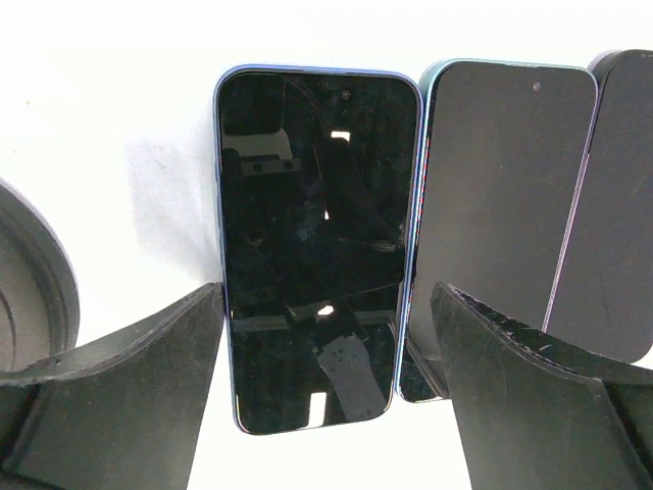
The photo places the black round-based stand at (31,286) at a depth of 12.4 centimetres.
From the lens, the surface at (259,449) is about 17.9 centimetres away.
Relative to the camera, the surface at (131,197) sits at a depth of 13.6 centimetres.
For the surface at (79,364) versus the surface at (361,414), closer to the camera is the surface at (79,364).
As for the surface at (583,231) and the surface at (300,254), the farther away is the surface at (583,231).
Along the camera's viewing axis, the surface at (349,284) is 15.4 centimetres out.
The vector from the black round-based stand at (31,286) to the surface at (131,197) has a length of 4.1 centimetres.
